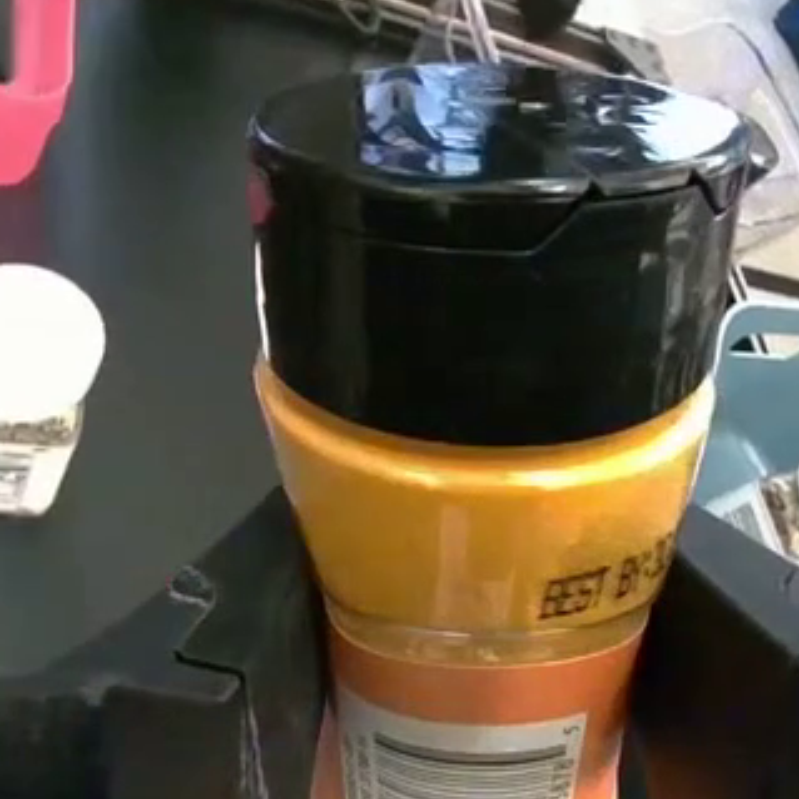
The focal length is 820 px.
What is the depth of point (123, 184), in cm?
40.4
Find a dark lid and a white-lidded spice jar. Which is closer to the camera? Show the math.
Dark lid: pixel (497, 199), depth ≈ 5.5 cm
White-lidded spice jar: pixel (18, 326), depth ≈ 23.1 cm
Comparison: 5.5 < 23.1
Closer to the camera: dark lid
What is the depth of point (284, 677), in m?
0.07
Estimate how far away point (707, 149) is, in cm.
6.1
